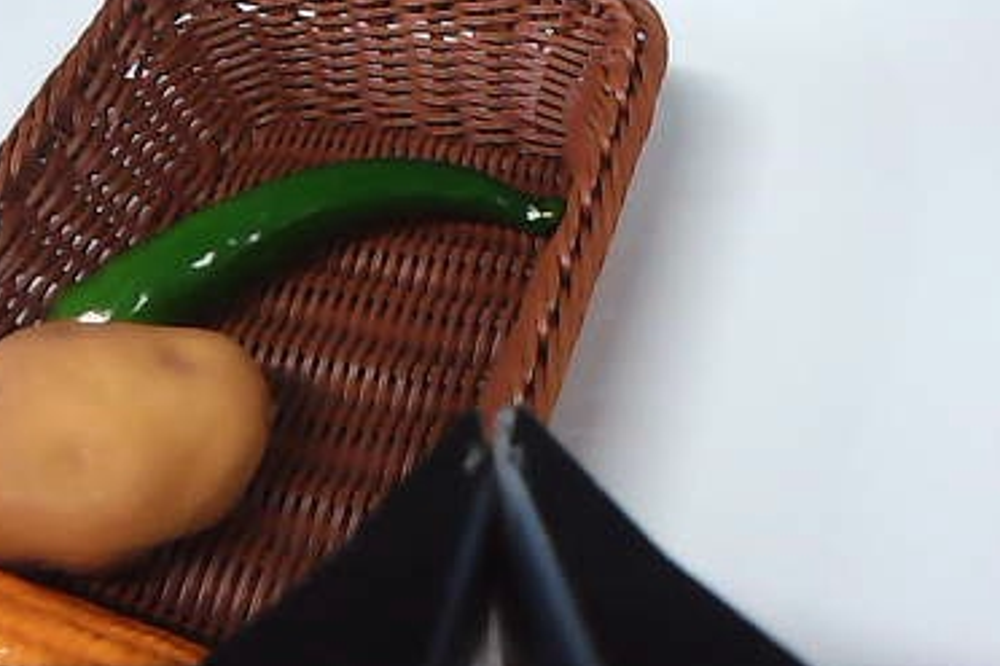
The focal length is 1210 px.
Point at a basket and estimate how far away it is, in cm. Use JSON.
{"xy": [235, 65], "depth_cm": 44.0}
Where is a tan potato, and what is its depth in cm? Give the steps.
Location: (95, 441)
Endpoints: (84, 571), (93, 326)
Span in pixels = √((93 - 84)² + (571 - 326)²) = 245 px
Real span ≈ 6.2 cm
Distance from the camera = focal length × real span / span in pixels = 1210 × 6.2 / 245 = 30.6 cm
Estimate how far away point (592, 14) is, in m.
0.381
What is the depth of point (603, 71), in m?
0.370
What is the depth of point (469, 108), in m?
0.418
